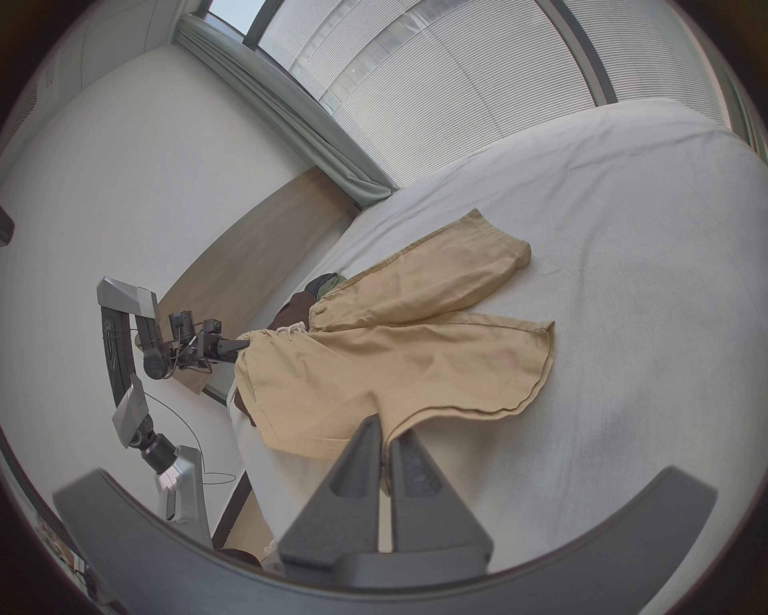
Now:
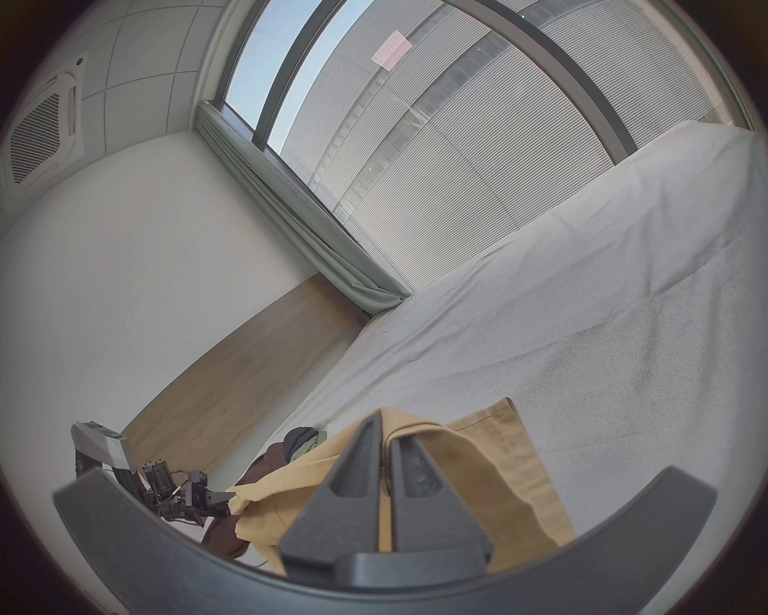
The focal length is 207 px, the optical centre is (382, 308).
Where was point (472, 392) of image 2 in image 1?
[456, 215]
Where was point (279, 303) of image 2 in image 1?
[279, 193]
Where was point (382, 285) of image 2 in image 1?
[374, 178]
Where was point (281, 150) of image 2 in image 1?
[274, 51]
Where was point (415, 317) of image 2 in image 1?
[408, 198]
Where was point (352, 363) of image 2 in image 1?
[352, 237]
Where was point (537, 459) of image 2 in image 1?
[493, 225]
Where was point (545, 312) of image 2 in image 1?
[504, 178]
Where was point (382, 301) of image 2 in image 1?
[374, 193]
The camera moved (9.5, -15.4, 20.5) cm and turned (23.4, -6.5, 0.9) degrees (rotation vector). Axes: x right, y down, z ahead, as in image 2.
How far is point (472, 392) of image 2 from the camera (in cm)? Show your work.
Same point in image 1: (456, 215)
Lens distortion: too large to triangulate
Depth: about 28.0 cm
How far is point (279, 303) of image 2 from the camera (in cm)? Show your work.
Same point in image 1: (279, 193)
Lens distortion: too large to triangulate
Depth: about 109.3 cm
